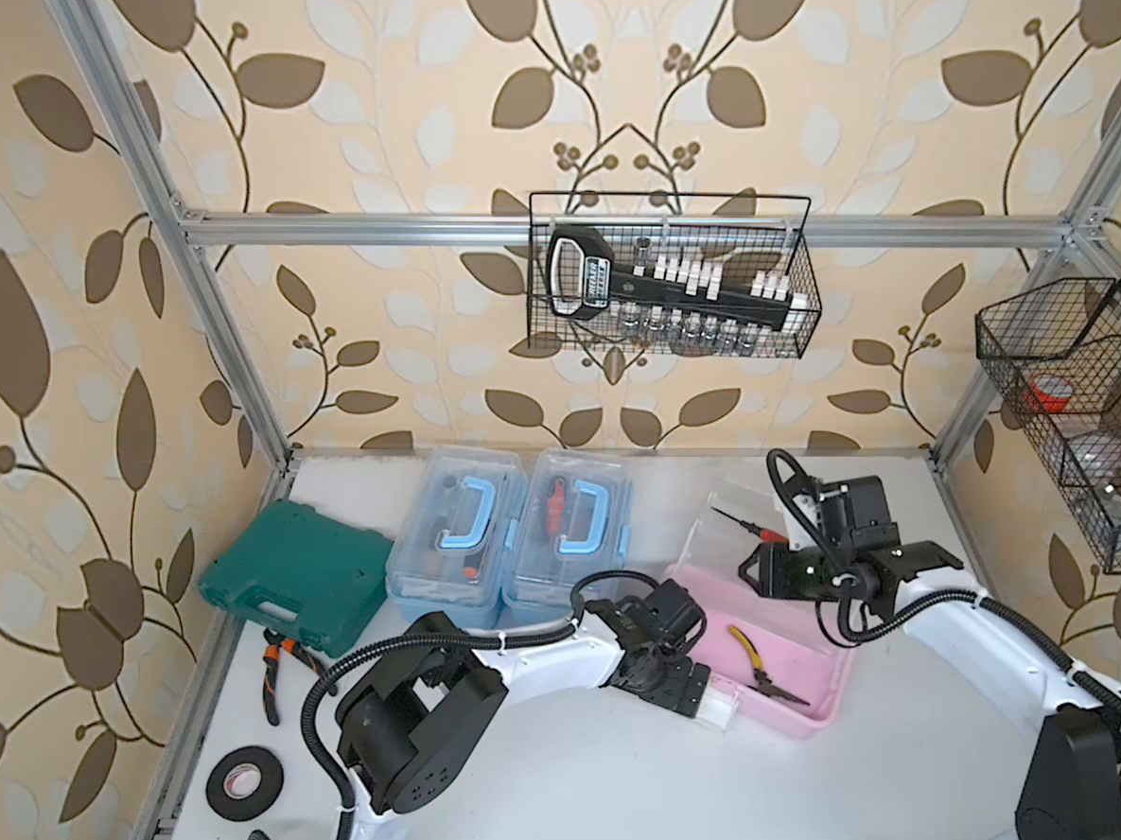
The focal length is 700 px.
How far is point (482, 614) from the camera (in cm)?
95.5
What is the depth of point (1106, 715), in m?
0.467
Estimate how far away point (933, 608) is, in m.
0.580
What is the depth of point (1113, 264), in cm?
86.5
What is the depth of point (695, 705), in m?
0.834
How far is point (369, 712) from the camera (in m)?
0.527
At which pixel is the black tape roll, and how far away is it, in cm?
(268, 793), 85.0 cm
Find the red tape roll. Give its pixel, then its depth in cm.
(1045, 393), 82.1 cm
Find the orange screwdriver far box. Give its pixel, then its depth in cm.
(554, 505), 105.5 cm
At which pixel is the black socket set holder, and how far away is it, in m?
(584, 283), 0.880 m
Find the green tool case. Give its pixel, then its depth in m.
(320, 578), 1.004 m
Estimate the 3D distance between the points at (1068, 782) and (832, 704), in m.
0.425
